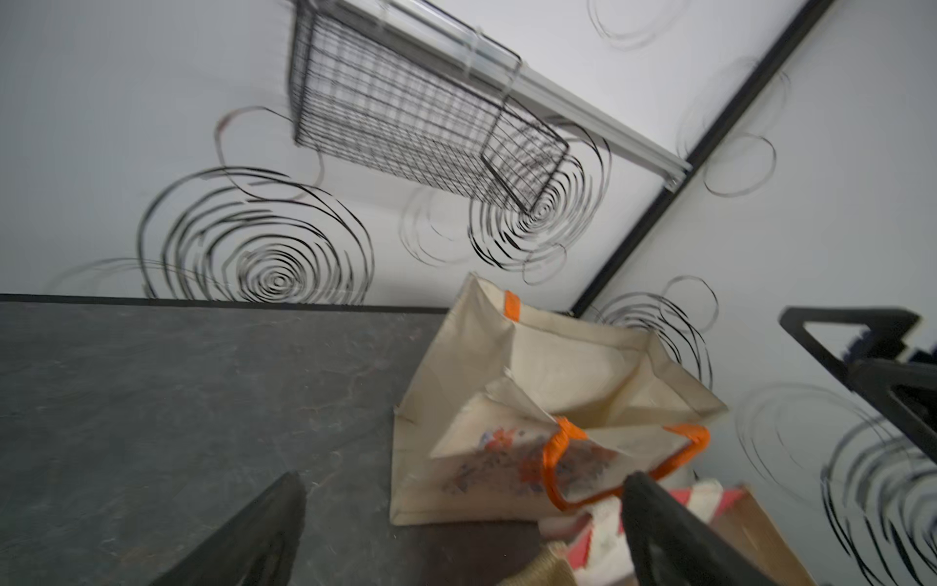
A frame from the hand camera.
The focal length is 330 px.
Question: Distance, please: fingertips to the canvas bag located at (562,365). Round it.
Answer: Looks like 39 cm.

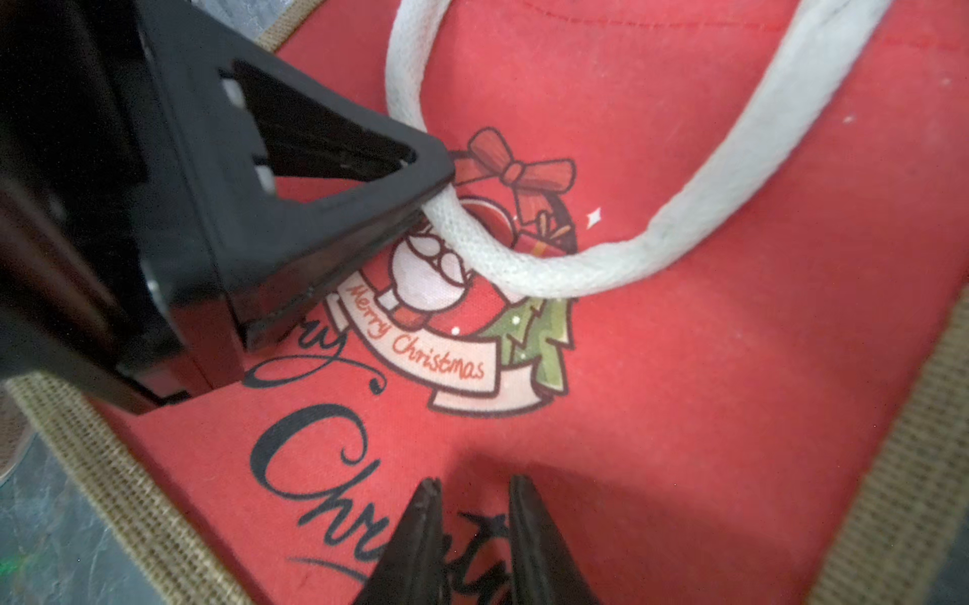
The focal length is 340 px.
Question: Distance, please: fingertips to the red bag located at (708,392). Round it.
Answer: Looks like 7 cm.

